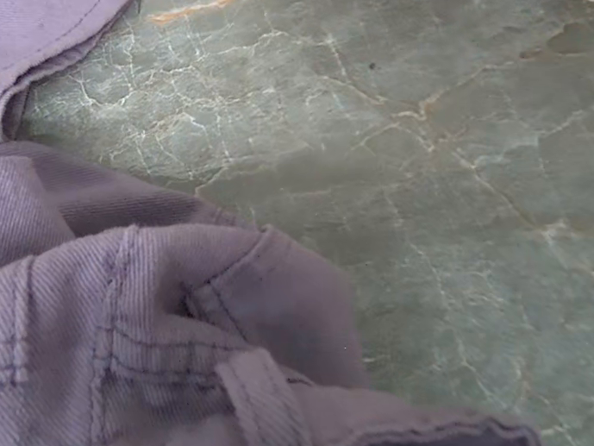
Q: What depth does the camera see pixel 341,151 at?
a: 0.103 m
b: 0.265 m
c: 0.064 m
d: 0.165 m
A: b: 0.265 m
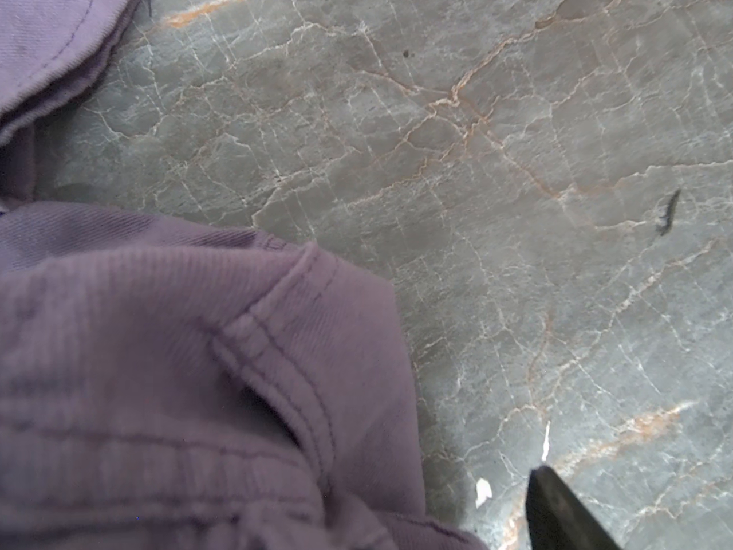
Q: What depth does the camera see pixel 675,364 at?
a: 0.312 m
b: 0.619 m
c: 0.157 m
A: c: 0.157 m
